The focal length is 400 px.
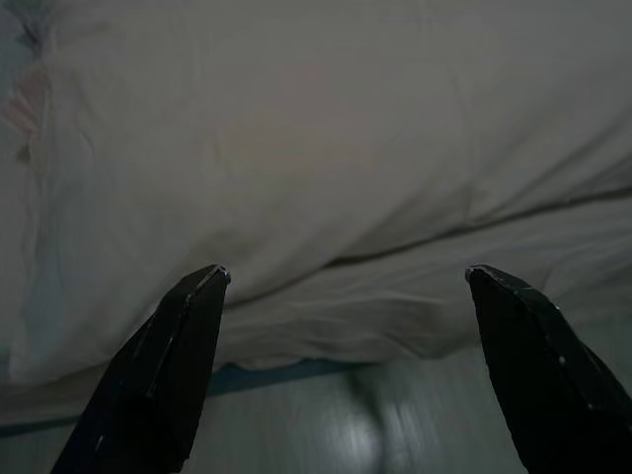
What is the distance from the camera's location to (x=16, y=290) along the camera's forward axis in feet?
0.87

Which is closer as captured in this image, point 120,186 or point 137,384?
point 137,384

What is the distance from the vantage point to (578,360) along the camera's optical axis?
72 millimetres

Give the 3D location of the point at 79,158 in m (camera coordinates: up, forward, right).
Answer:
(0.046, 0.226, -0.137)

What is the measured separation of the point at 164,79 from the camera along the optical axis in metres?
0.23

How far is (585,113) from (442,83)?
0.09 meters

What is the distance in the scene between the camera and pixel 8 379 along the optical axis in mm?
248

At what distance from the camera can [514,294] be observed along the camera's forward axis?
0.289 feet

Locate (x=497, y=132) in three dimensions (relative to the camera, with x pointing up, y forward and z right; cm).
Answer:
(5.8, 21.6, 9.6)

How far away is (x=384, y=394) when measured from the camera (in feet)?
2.15

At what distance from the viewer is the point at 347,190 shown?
21.6 centimetres

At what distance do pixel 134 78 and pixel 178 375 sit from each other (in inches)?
8.14

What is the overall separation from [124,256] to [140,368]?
0.537 feet

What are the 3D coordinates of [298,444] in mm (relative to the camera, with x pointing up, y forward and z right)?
(-316, 613, -32)

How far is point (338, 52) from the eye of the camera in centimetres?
22.9

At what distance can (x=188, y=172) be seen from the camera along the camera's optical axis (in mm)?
212

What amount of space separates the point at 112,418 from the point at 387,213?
178 millimetres

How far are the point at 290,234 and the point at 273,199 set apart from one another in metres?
0.02

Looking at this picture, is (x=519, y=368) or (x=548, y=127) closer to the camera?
(x=519, y=368)

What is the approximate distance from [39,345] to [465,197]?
10.44 inches
